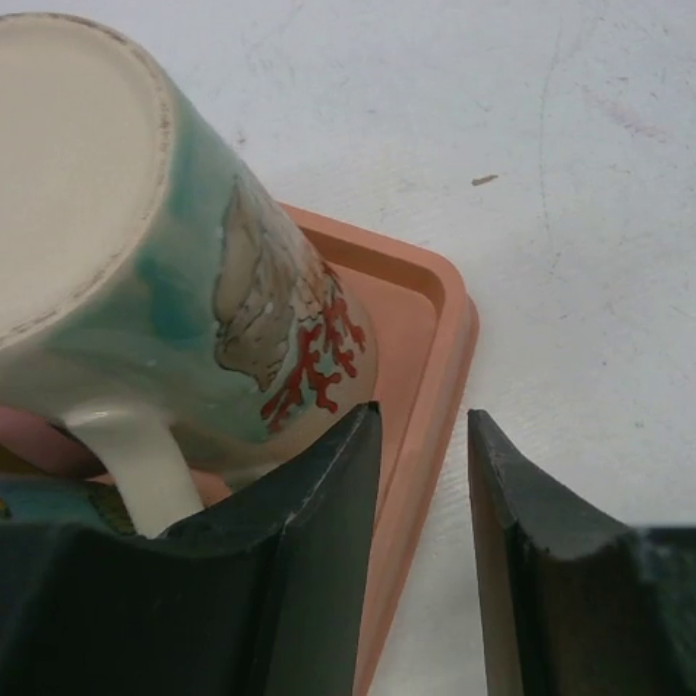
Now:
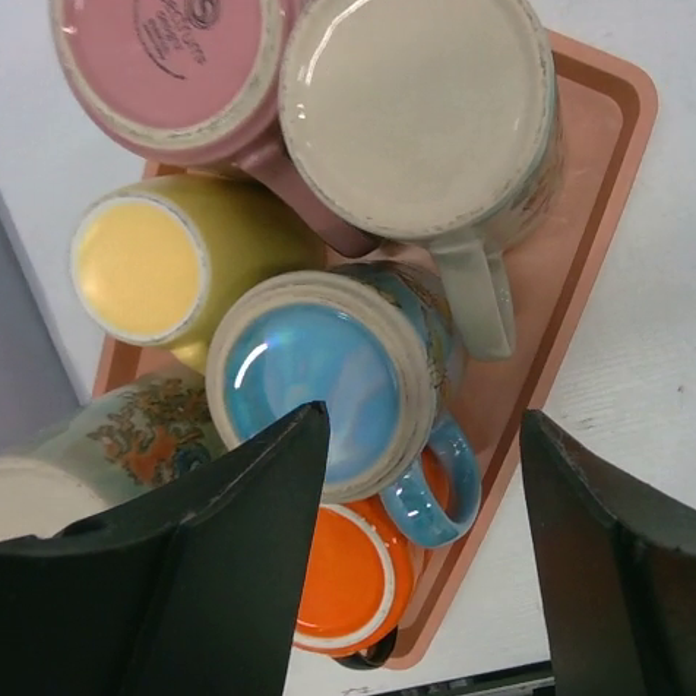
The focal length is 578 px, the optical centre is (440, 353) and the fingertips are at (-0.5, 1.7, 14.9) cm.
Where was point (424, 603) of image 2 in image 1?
out of view
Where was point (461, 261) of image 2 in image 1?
[124, 444]
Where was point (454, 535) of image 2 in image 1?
out of view
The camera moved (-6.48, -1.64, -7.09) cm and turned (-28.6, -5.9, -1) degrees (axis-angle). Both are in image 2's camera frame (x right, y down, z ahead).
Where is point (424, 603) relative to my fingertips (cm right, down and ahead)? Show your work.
In image 1: out of view, so can't triangulate
Depth ≈ 33.1 cm
Right of the camera = (x - centre x) * depth / focal length = (424 - 440) * 33.1 / 578 = -0.9 cm
Down from the camera = (y - centre y) * depth / focal length = (603 - 353) * 33.1 / 578 = 14.3 cm
Offset = (right, down, depth) - fingertips = (-0.9, 14.3, 33.1) - (-0.5, 1.7, 14.9) = (-0.4, 12.6, 18.2) cm
Between the fingers? no
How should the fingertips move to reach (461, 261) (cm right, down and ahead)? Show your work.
In image 1: (124, 444)
Lens distortion: small
With the camera's turn undone = (124, 444) rotated by (28.6, 5.9, 1) degrees = (186, 144)
Disparity in x = 186 - 461 = -275 px
Pixels from centre = 186 - 440 = -254 px
Depth = (focal length * move right - pixels from centre * move ahead) / disparity = (578 * (-6.48) - (-254) * (-7.09)) / (-275) = (-3745.44 - 1800.86) / (-275) = -5546.3 / (-275) = 20.2 cm
Right of the camera = (x - centre x) * depth / focal length = (461 - 440) * 20.2 / 578 = 0.7 cm
Down from the camera = (y - centre y) * depth / focal length = (261 - 353) * 20.2 / 578 = -3.2 cm
Offset = (right, down, depth) - fingertips = (0.7, -3.2, 20.2) - (-0.5, 1.7, 14.9) = (1.2, -4.9, 5.3) cm
Between the fingers? no
